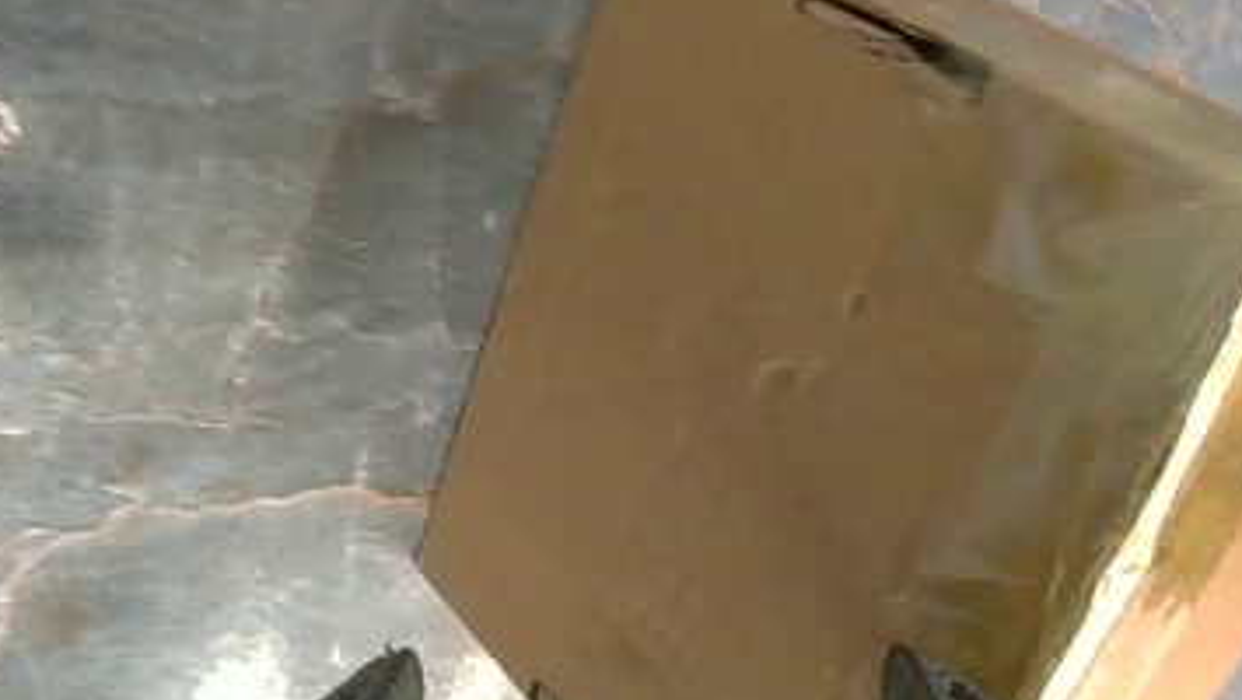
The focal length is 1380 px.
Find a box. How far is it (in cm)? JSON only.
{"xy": [914, 323], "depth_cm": 14.6}
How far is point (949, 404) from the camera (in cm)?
14.3
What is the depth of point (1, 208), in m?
0.151
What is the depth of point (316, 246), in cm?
18.0
